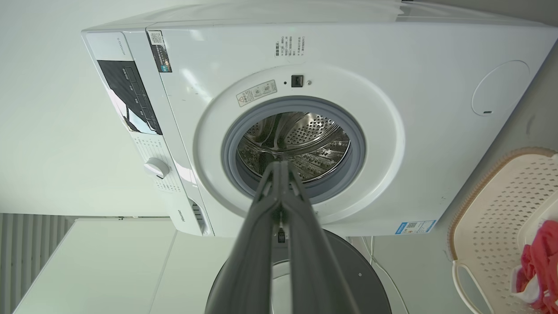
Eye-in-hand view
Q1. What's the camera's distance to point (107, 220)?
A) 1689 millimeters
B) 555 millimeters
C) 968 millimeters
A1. A

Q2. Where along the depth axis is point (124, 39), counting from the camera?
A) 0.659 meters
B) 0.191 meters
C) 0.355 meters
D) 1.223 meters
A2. C

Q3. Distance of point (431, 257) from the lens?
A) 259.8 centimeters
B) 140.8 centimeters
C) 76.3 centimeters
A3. C

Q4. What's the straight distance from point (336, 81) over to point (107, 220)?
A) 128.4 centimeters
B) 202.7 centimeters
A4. B

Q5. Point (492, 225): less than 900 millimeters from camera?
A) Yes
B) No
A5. A

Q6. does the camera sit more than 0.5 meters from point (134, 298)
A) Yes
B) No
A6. A

